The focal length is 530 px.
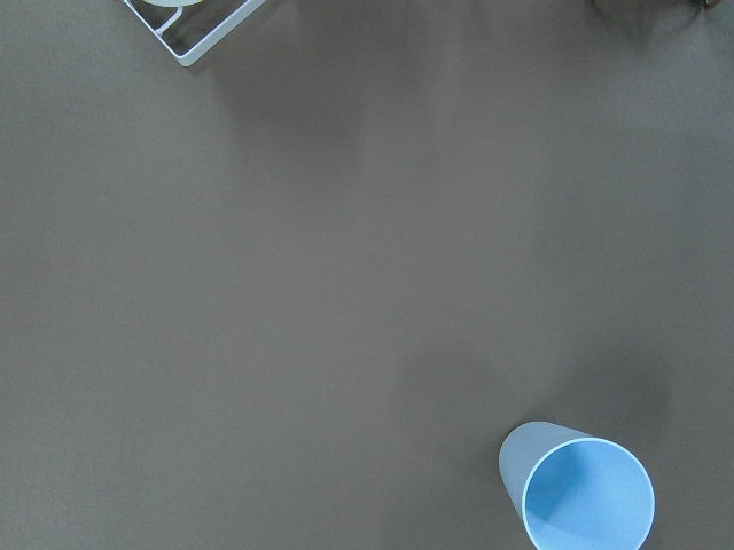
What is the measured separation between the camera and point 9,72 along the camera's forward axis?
0.372m

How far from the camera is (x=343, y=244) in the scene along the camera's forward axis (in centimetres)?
38.1

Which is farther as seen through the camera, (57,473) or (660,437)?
(660,437)

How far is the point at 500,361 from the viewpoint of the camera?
38.4cm

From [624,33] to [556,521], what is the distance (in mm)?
355

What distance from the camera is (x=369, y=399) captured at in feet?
1.241

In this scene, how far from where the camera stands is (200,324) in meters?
0.374

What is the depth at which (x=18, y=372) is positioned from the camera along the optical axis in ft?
1.199

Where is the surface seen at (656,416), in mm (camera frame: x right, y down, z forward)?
(211, 101, 389)

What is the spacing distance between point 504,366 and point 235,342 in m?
0.192

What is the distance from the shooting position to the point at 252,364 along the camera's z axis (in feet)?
1.229

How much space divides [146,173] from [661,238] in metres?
0.375

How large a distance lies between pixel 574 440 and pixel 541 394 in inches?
3.11

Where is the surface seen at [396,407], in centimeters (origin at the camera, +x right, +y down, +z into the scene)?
(2.0, 9.2, 37.9)

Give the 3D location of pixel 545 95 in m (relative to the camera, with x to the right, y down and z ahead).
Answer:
(0.131, -0.135, 0.393)

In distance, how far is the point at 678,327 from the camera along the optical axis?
1.286 ft

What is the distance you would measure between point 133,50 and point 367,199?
0.196 meters

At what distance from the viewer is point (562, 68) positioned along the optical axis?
394mm

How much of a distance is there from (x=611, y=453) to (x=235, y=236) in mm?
283
